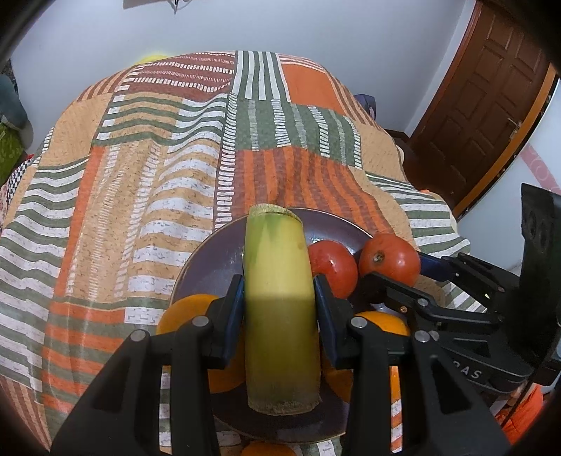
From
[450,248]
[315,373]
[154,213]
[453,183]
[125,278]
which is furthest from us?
[453,183]

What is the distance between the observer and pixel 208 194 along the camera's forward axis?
0.668ft

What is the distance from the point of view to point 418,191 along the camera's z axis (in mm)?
306

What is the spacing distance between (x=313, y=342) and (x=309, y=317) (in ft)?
0.040

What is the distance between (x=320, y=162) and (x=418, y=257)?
0.181 meters

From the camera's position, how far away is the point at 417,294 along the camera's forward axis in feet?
0.352

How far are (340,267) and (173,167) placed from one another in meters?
0.185

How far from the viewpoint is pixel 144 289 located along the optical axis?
12.9 cm

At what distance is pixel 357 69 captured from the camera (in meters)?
1.074

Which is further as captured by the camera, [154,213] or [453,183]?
[453,183]

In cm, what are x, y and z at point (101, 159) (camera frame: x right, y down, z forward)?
(-21.8, -8.1, 18.4)

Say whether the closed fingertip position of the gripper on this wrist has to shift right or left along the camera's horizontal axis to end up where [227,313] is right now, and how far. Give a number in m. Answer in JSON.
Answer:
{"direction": "left", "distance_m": 0.023}

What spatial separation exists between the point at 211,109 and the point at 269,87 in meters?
0.140

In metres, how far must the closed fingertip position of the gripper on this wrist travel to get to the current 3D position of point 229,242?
0.061

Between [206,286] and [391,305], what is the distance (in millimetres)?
128

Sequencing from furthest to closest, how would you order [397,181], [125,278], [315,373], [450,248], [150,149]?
1. [397,181]
2. [450,248]
3. [150,149]
4. [125,278]
5. [315,373]

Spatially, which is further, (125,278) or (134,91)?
(134,91)

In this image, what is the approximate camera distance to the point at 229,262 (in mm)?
162

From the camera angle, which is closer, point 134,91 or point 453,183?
point 134,91

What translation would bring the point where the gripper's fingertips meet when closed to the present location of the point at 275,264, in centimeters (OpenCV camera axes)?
(-0.3, -1.6, -2.7)

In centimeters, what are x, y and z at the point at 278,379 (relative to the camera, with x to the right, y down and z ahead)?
(-0.1, 6.7, 7.8)

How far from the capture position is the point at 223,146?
238 mm

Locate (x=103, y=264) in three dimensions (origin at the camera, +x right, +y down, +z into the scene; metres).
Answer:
(-0.160, 0.034, 0.143)

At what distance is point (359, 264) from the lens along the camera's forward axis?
0.156 meters

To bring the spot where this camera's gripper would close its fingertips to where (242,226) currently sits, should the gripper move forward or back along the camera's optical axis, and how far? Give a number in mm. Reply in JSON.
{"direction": "forward", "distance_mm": 47}

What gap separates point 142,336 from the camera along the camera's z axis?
62mm

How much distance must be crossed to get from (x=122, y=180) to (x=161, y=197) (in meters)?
0.063
